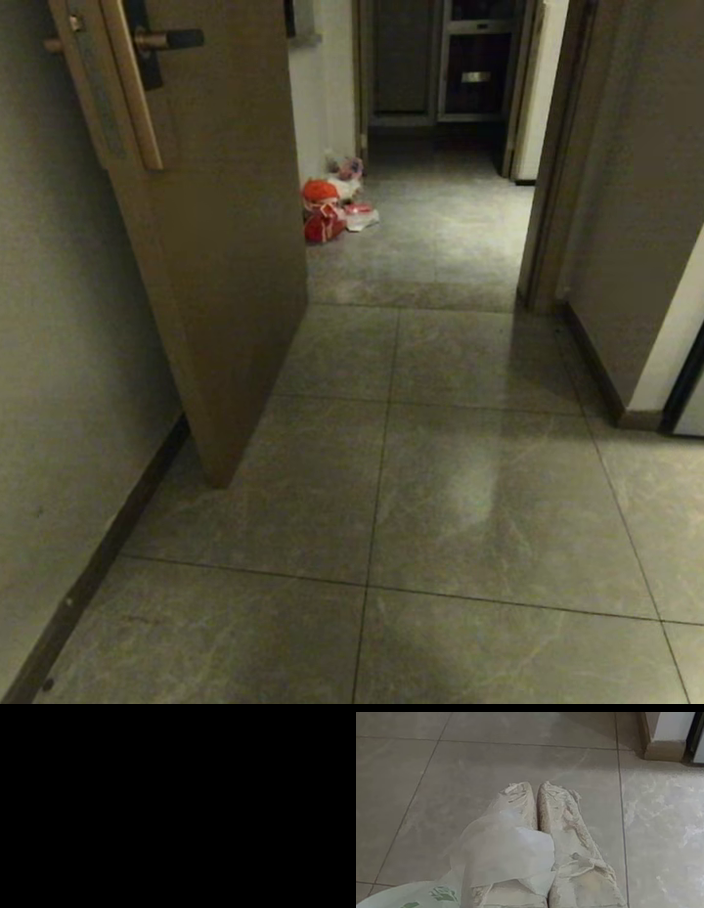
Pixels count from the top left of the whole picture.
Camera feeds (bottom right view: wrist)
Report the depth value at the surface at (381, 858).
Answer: 39.9 in.
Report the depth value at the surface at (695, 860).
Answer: 40.1 in.
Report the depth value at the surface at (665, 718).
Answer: 47.8 in.
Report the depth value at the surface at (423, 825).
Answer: 43.2 in.
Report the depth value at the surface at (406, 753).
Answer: 52.6 in.
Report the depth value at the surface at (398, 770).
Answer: 50.0 in.
